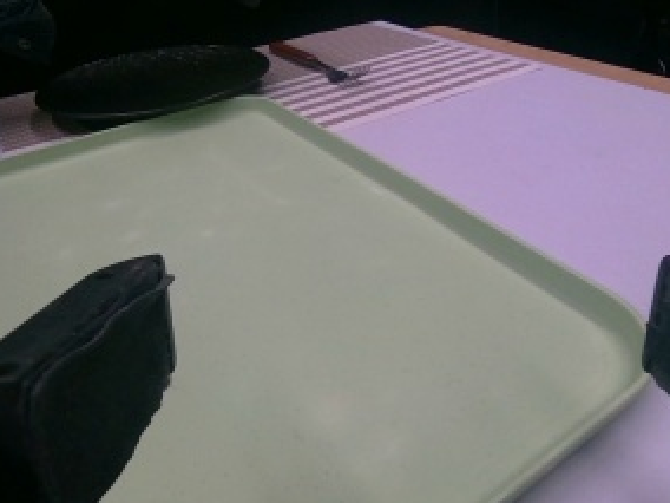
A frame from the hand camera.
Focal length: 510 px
the spot at pixel (378,360) camera distance (millimeters) = 195
camera range to the spot at pixel (64,90) (millimeters) = 473
the spot at pixel (291,227) observed depth (millimeters) = 278
